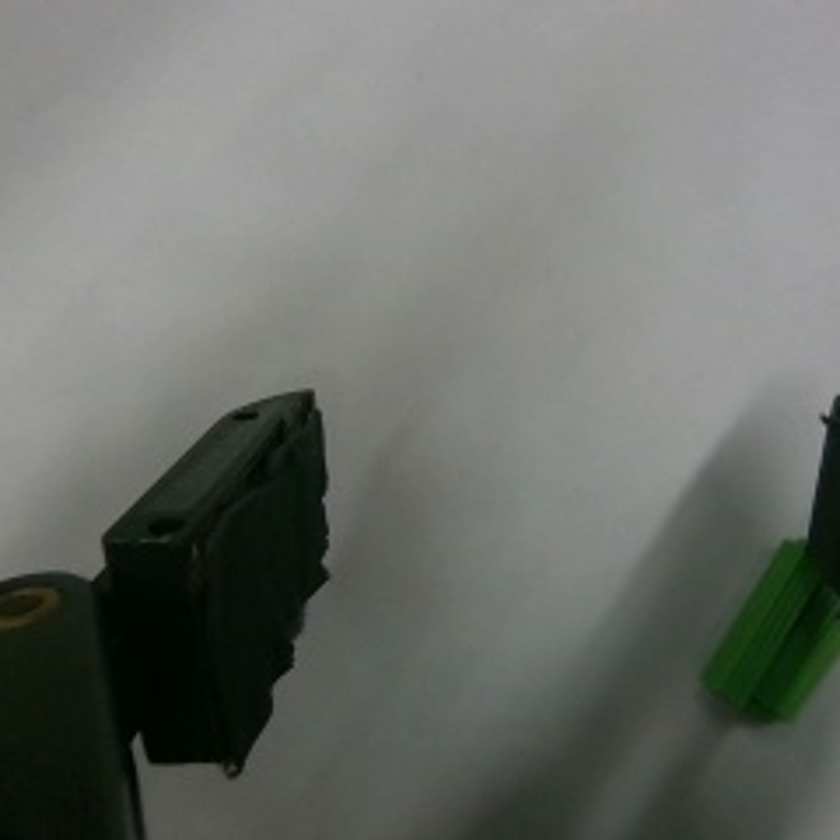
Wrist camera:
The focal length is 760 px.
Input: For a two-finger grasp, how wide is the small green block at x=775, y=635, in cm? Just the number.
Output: 1.4
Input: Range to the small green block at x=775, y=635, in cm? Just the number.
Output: 10.5
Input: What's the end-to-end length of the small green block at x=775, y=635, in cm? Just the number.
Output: 2.2
